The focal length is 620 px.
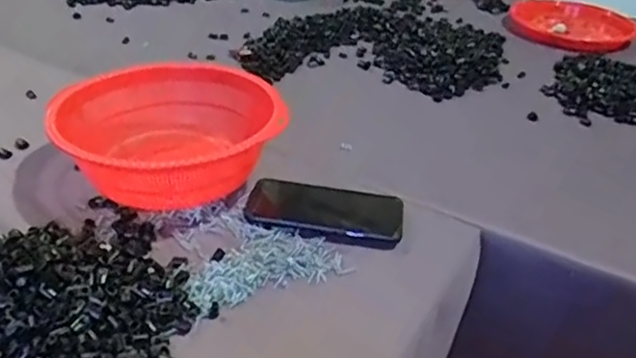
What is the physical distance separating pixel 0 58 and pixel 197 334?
68.3 centimetres

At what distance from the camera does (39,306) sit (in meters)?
0.49

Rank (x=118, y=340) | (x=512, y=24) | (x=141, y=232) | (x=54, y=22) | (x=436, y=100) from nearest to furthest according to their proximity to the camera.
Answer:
(x=118, y=340) → (x=141, y=232) → (x=436, y=100) → (x=54, y=22) → (x=512, y=24)

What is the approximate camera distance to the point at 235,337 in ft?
1.76

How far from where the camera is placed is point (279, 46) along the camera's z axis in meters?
1.06

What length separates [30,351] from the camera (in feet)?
1.54

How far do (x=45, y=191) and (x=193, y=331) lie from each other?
0.846ft

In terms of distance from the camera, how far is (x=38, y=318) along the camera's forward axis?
48.6 cm

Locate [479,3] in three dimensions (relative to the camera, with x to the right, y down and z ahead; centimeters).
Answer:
(36.5, -39.8, 141.2)

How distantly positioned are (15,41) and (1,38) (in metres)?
0.03

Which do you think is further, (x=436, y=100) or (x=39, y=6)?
(x=39, y=6)

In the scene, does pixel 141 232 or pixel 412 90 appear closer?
pixel 141 232

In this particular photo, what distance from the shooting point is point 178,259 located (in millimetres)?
589

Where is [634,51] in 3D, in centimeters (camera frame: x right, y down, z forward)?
(56.7, -22.9, 111.8)

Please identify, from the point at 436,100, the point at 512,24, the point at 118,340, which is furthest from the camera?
the point at 512,24

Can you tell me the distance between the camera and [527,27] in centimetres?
124.7

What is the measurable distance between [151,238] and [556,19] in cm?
102.5

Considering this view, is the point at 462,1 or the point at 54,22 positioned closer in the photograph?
the point at 54,22

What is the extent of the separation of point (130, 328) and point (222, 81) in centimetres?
33.9

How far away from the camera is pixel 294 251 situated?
2.011 ft

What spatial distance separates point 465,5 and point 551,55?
11.22 inches

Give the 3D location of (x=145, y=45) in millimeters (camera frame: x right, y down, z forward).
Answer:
(-294, -228, 1067)

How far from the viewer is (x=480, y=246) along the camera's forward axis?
68.3cm
